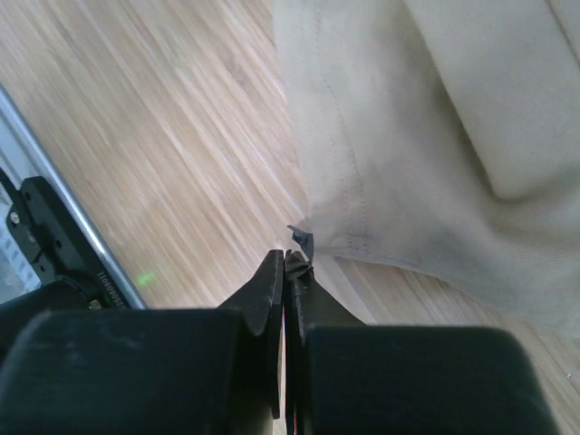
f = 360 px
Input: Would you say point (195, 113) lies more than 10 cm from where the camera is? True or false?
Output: True.
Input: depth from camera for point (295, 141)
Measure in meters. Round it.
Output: ~0.14 m.
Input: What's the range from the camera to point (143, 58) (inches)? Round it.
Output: ~7 in.
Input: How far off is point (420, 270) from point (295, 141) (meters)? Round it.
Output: ~0.07 m.
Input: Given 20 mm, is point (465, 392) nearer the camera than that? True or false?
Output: False.
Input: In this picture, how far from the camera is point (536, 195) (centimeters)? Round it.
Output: ~10 cm.
